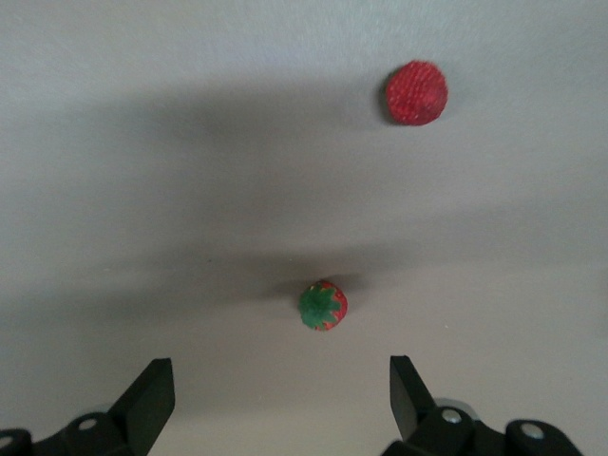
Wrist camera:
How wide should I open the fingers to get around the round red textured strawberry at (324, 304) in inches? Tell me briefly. The real width of the round red textured strawberry at (324, 304) is roughly 1.3 inches.
